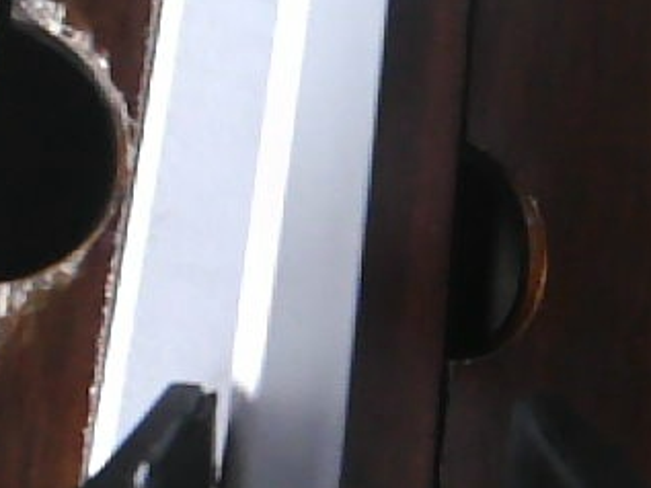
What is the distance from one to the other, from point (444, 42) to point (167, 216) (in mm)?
64

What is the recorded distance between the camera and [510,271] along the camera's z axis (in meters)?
0.187

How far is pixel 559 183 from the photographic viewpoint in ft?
0.636

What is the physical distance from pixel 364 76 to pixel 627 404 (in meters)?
0.104

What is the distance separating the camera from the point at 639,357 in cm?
19.5

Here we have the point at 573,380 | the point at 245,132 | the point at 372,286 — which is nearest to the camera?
the point at 245,132

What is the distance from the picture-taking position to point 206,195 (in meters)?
0.145

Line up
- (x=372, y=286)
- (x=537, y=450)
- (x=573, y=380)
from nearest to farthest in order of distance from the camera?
(x=537, y=450), (x=372, y=286), (x=573, y=380)

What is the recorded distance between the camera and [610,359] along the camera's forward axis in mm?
193

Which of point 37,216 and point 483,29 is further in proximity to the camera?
point 483,29

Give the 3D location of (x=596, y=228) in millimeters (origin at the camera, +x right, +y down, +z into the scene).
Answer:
(53, -3, 196)

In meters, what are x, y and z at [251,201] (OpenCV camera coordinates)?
(-0.010, -0.006, 0.139)

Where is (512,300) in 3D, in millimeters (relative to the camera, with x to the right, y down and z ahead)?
(34, 10, 186)

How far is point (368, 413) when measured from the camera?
16.4 cm

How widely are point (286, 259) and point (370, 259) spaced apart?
5.6 cm

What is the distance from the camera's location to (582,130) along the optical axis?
197 mm

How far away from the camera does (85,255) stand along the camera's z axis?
151 millimetres

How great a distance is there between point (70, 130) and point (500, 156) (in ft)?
0.261

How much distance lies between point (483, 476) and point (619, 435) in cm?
3.1

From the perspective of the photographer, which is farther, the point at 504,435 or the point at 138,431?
the point at 504,435

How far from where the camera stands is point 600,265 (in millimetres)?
195

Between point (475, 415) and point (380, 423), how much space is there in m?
0.023

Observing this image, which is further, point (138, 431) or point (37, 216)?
point (37, 216)
